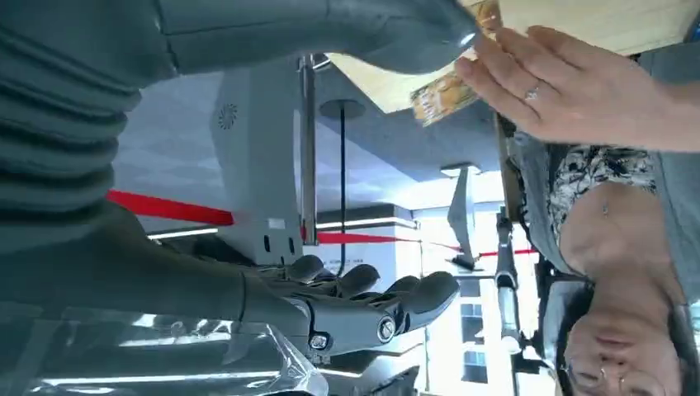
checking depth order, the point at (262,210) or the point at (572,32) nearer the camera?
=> The point at (572,32)
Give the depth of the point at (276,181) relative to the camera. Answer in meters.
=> About 1.11 m
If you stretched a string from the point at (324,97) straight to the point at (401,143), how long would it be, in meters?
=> About 1.00 m
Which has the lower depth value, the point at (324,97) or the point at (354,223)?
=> The point at (324,97)
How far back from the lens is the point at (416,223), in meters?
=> About 6.01 m
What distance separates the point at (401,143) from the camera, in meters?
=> About 2.96 m
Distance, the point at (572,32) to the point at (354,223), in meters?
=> About 5.28 m
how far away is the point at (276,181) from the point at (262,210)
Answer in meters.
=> About 0.12 m
